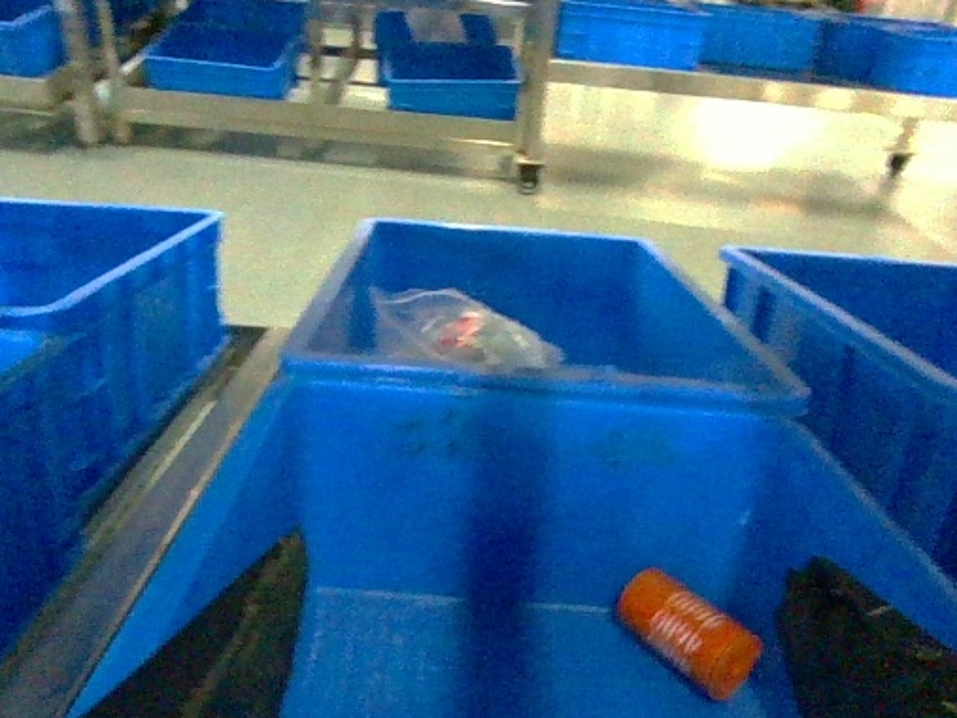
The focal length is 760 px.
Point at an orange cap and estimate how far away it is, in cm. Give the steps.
Pixel: (688, 633)
Edge pixels: (629, 582), (746, 677)
Apparent span = sqrt((746 - 629)^2 + (677 - 582)^2) = 151 px
Physical span ≈ 8.9 cm
Depth = focal length * physical span / apparent span = 760 * 8.9 / 151 = 44.8 cm
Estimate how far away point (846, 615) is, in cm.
8.6
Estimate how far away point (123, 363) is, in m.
0.648
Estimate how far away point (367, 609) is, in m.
0.508
